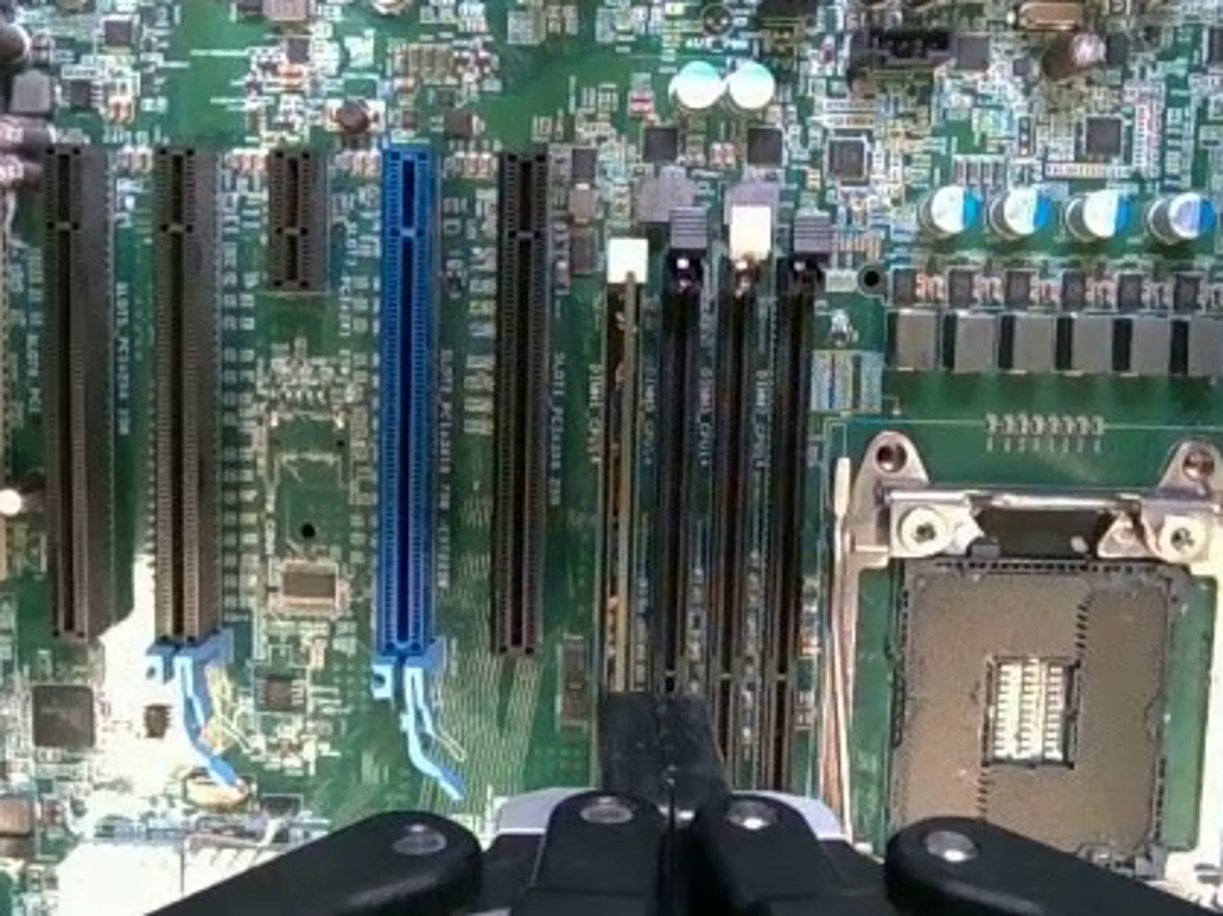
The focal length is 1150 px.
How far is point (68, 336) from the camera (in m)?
0.202
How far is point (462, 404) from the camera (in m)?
0.211
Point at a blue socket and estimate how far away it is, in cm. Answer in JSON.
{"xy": [407, 421], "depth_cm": 20.6}
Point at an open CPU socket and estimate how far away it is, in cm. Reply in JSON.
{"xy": [1028, 684], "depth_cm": 21.1}
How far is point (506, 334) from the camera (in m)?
0.205
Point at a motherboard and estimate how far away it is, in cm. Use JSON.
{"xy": [331, 39], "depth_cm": 20.6}
